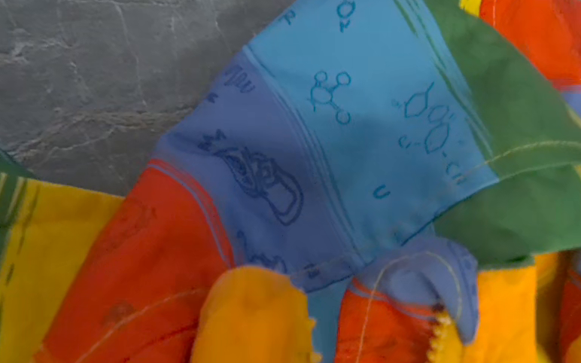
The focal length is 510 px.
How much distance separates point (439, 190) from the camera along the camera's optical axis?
156mm

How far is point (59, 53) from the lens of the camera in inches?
7.00

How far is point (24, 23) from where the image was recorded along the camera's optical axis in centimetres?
17.6

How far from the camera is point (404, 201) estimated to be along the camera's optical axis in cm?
15.8

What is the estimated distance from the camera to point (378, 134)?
6.62 inches

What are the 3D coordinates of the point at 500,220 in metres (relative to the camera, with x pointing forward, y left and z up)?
(0.147, -0.063, -0.011)

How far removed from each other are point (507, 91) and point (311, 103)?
0.212ft

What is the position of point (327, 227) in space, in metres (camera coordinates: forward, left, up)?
(0.161, -0.012, -0.014)

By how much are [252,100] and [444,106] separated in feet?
0.209

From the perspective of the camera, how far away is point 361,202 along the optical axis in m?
0.162

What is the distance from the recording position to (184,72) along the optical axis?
19.3 centimetres

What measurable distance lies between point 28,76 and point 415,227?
0.431 ft

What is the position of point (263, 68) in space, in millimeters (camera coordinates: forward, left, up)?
(176, 8, 35)

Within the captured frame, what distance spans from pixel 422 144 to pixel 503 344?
2.47 inches

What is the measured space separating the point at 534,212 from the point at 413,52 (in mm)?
64

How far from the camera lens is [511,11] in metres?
0.204

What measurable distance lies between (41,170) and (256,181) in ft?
0.224

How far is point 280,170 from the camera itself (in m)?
0.166
